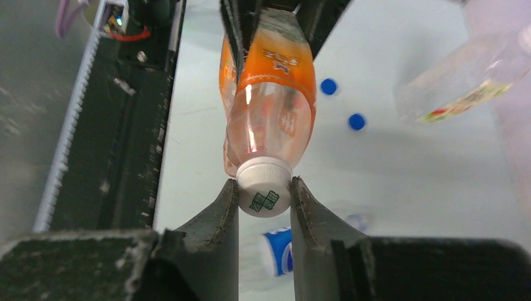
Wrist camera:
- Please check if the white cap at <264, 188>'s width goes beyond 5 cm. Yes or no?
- no
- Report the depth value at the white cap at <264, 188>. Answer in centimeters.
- 12.8 cm
